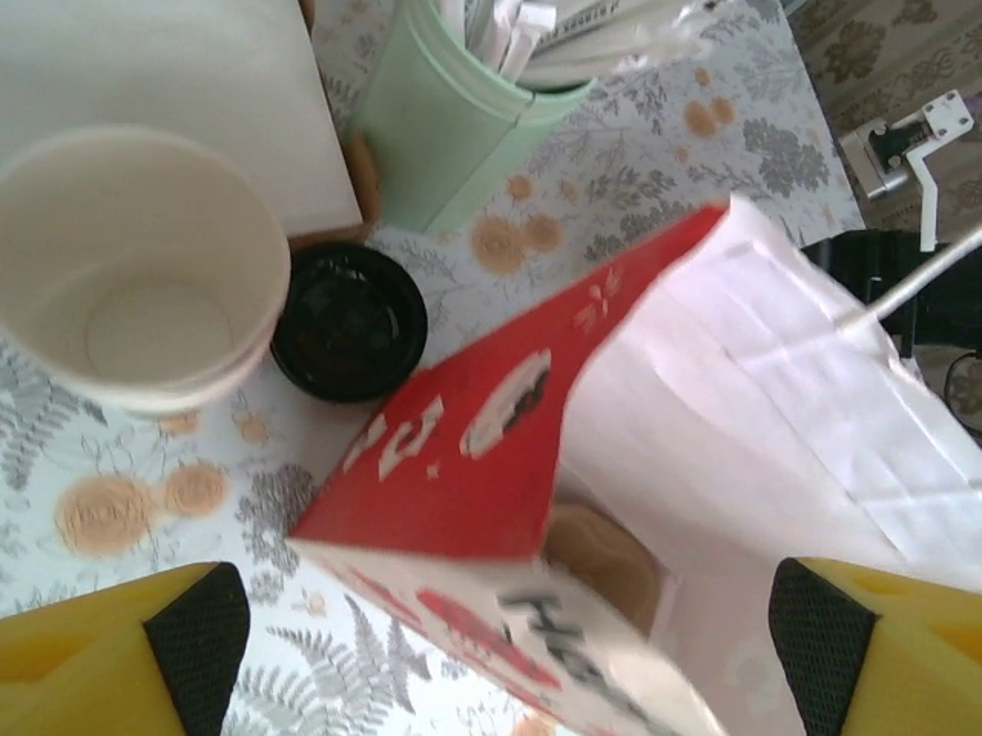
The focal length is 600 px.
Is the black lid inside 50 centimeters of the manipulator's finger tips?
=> yes
